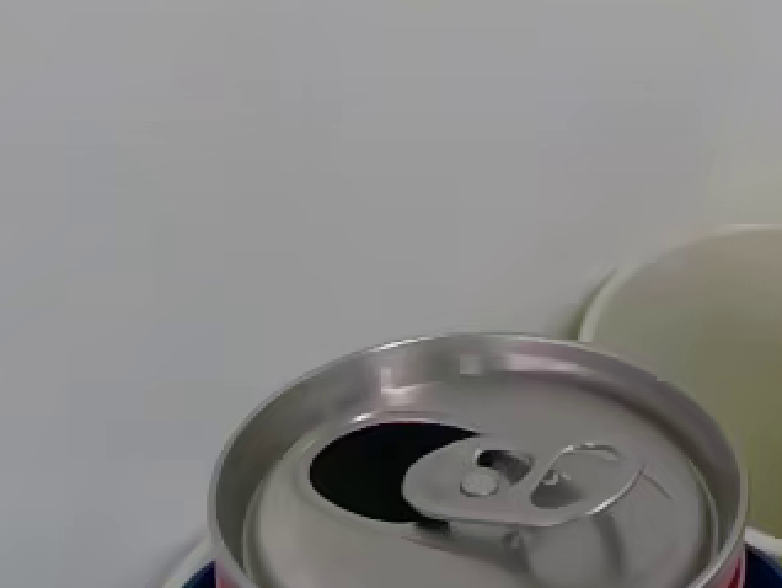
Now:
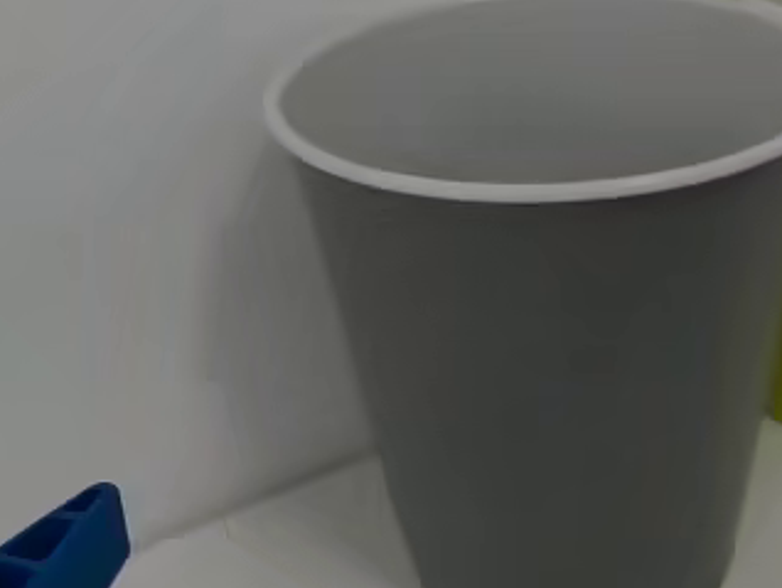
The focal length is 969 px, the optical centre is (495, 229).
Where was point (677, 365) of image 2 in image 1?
out of view
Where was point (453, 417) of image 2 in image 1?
out of view
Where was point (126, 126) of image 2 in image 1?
out of view
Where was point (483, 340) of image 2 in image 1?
out of view
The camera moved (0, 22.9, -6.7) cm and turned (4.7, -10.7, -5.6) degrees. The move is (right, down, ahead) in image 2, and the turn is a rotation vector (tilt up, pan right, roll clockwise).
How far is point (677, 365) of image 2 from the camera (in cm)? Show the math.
In image 1: out of view, so can't triangulate
Depth by eye ≈ 32.1 cm
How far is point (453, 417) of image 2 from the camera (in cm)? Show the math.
In image 1: out of view, so can't triangulate
Depth by eye ≈ 33.4 cm
